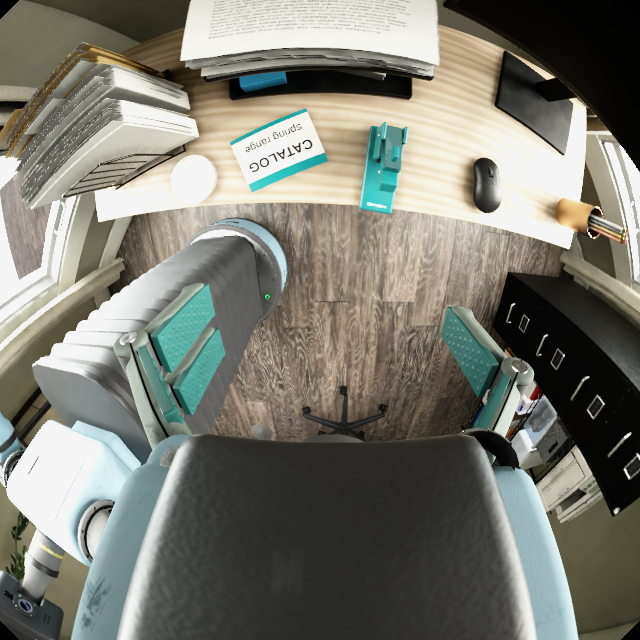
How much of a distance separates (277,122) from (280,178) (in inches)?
4.24

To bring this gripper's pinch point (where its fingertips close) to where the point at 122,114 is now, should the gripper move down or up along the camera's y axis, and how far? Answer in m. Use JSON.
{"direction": "up", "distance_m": 0.243}

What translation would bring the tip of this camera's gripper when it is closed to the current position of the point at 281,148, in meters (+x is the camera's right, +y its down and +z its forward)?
(-0.073, -0.303, 0.263)

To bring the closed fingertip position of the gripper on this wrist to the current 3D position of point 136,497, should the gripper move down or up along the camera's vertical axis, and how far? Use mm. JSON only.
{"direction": "down", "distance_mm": 31}

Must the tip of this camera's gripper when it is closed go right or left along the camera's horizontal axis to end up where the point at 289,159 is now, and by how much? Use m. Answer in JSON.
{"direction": "left", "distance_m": 0.059}

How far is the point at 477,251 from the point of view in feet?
3.975

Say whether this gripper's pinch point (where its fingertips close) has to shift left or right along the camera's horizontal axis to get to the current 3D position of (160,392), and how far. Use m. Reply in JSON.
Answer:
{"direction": "left", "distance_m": 0.047}

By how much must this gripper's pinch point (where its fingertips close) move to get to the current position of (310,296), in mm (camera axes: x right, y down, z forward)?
(-55, -124, 1255)

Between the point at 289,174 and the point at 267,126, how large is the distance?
0.102 metres

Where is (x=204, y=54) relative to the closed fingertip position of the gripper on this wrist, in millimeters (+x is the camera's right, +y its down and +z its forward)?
(-141, -312, 43)

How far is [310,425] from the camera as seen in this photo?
194.4 cm

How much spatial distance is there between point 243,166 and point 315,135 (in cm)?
14.1

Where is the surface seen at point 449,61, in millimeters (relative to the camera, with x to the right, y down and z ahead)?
(243, -486, 281)

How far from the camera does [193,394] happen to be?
106mm

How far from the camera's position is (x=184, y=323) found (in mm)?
102

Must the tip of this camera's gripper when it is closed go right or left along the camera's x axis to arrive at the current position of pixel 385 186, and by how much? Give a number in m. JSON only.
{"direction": "right", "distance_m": 0.094}

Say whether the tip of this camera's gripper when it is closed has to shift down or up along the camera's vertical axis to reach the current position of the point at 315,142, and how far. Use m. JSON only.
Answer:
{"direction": "up", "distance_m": 0.310}

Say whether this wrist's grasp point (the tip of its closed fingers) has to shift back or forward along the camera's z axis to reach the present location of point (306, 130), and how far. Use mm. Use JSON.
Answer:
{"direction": "forward", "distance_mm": 246}

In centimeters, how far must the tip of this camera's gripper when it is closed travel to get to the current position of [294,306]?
129.8

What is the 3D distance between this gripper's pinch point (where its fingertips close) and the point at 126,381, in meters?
0.381
